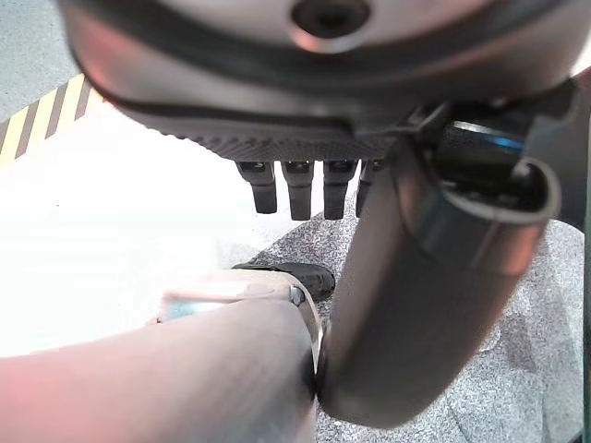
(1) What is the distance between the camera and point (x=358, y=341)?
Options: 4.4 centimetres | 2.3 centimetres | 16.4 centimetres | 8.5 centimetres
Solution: 8.5 centimetres
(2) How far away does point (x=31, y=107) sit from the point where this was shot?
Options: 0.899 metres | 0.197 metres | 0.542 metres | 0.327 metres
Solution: 0.542 metres
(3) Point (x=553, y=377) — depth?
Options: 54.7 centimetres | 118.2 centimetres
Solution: 54.7 centimetres
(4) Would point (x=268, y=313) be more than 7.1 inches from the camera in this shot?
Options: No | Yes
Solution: No
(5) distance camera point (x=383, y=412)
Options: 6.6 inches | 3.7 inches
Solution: 3.7 inches
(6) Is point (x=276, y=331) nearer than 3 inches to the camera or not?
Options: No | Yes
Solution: No
